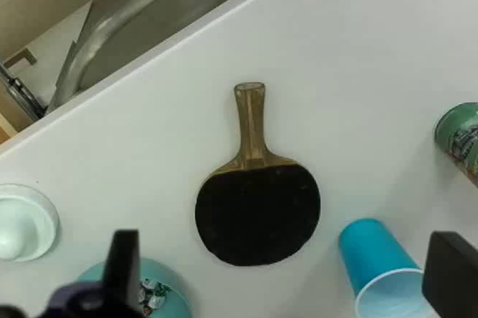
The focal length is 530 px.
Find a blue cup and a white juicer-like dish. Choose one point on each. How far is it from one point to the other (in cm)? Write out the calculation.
Blue cup: at (376, 258), depth ≈ 62.1 cm
White juicer-like dish: at (14, 222), depth ≈ 61.2 cm
Offset across the image ≈ 42.3 cm
Depth offset = 62.1 − 61.2 = 0.9 cm
Total distance = √(offset across the image² + depth offset²) = √(42.3² + 0.9²) = 42.3 cm
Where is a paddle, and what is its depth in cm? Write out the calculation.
Pixel: (258, 215)
Edges: (222, 165), (319, 199)
Size in pixels = √((319 − 222)² + (199 − 165)²) = 103 px
Physical size ≈ 12.9 cm
Distance = focal length × physical size ÷ size in pixels = 530 × 12.9 ÷ 103 = 66.4 cm
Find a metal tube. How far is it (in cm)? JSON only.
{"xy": [140, 2], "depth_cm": 60.6}
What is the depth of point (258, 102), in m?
0.567
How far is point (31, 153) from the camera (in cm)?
60.6
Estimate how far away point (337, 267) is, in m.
0.730
